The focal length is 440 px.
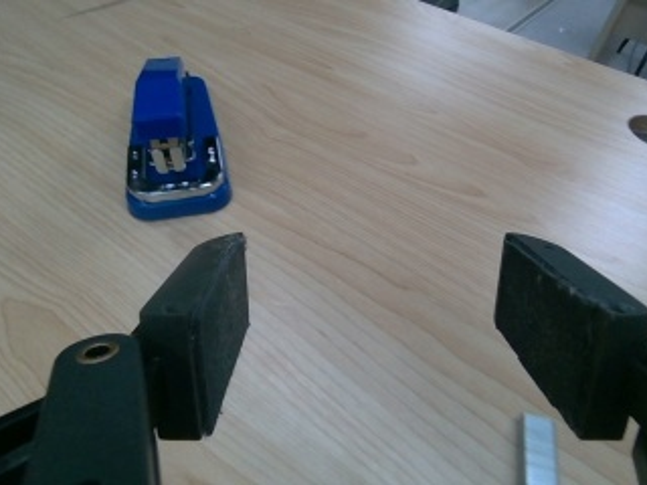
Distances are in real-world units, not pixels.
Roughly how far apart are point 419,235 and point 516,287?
163 mm

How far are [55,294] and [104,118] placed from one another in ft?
0.480

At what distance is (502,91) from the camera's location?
357mm

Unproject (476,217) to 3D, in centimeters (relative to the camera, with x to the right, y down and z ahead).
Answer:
(9.3, -1.5, 26.3)

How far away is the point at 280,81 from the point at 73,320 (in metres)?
0.233

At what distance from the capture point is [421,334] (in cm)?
21.0

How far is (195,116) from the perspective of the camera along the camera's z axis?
0.280 m

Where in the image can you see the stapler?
(172, 142)

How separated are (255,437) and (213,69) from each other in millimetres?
290

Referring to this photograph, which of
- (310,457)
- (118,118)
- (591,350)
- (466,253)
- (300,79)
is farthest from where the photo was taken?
(300,79)

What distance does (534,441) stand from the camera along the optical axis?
17.2cm

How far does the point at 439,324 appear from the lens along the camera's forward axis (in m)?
0.214

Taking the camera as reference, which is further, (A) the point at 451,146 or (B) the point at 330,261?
(A) the point at 451,146

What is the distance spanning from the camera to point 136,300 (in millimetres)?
217

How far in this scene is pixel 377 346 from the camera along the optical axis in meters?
0.205

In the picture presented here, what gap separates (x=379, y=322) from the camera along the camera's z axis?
214 mm

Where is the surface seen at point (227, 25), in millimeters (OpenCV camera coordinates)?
(-89, -202, 409)

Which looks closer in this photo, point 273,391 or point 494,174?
point 273,391
